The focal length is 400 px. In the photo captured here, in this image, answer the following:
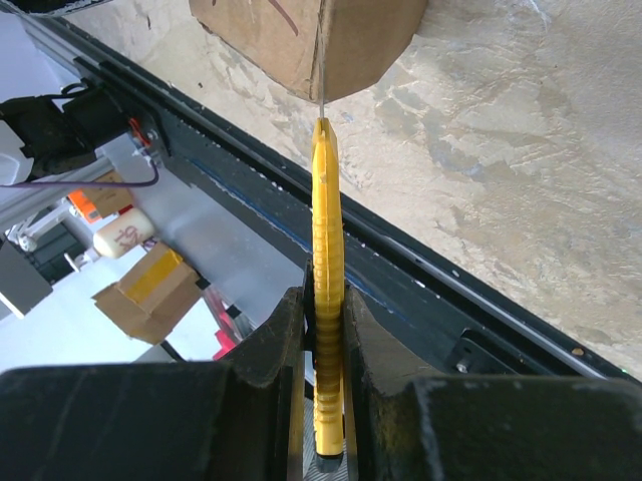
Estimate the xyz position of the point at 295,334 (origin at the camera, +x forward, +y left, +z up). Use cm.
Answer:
(9.7, 0.8, -2.2)

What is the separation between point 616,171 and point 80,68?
631 millimetres

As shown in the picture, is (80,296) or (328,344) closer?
(328,344)

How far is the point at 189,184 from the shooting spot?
0.536m

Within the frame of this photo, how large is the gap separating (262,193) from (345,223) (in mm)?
111

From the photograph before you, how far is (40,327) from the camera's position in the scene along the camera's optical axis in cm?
227.9

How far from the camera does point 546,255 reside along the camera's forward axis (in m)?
0.208

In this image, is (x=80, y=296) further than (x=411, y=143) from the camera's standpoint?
Yes

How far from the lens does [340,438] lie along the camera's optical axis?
0.131 m

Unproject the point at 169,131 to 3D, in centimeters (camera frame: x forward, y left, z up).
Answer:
(47.5, 19.3, 13.9)

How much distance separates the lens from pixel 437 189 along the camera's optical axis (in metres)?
0.234

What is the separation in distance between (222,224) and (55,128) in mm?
223

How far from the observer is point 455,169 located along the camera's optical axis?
0.214 meters

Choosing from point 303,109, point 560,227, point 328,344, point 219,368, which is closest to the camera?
point 219,368

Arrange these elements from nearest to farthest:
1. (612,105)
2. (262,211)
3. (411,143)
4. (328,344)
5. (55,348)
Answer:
(328,344), (612,105), (411,143), (262,211), (55,348)

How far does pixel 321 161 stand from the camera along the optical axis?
0.110 m

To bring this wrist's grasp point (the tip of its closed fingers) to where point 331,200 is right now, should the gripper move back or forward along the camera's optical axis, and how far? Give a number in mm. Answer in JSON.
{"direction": "back", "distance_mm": 37}

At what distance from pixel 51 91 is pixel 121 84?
0.349 meters

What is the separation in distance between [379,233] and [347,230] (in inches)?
1.44

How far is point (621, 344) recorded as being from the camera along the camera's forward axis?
21.1 centimetres

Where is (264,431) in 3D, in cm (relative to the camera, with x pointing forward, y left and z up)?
(5.5, 0.9, -2.6)

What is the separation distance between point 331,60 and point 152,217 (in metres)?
0.836

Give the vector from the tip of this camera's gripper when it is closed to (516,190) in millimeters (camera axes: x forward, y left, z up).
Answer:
(46, -95, 46)

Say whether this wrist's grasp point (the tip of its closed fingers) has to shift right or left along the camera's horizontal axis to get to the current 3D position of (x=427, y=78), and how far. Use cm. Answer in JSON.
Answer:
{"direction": "right", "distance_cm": 4.9}

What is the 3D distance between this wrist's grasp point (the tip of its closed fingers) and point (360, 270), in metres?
0.208

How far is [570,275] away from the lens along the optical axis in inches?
8.08

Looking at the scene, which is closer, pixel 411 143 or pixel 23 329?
pixel 411 143
